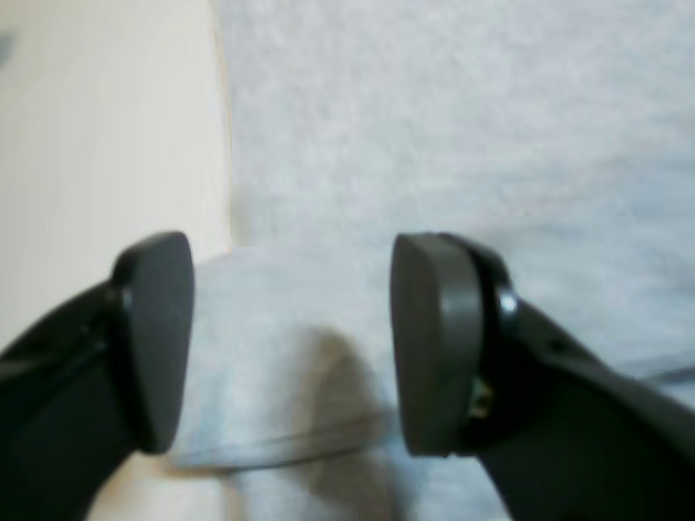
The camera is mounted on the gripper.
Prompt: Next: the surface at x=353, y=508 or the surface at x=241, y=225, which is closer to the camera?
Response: surface at x=353, y=508

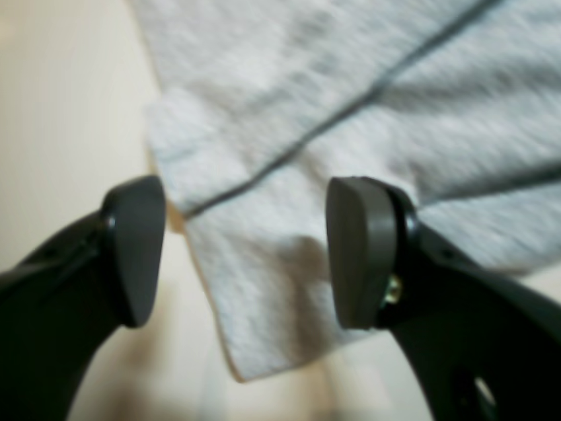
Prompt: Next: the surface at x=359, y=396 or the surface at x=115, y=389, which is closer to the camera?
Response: surface at x=359, y=396

